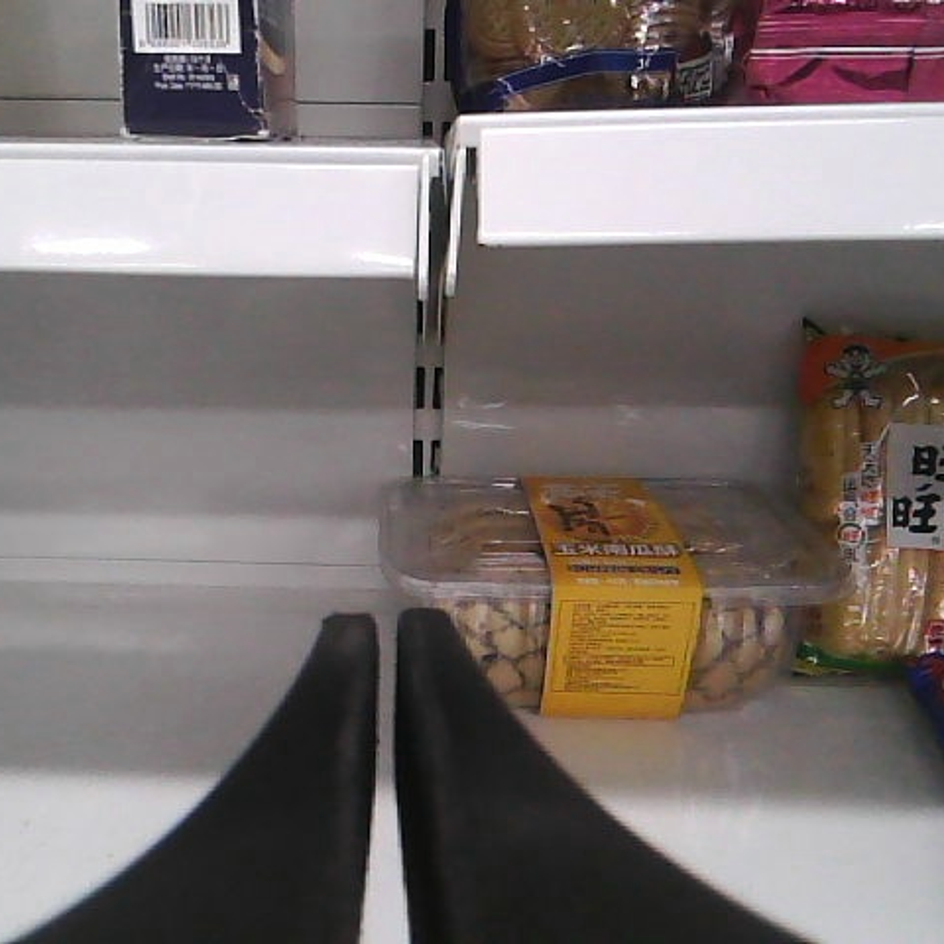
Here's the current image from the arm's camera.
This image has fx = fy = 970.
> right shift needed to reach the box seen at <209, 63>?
Nope
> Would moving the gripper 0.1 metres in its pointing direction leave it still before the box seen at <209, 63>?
Yep
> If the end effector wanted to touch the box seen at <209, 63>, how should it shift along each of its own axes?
Left: 0.049 metres, up: 0.073 metres, forward: 0.211 metres
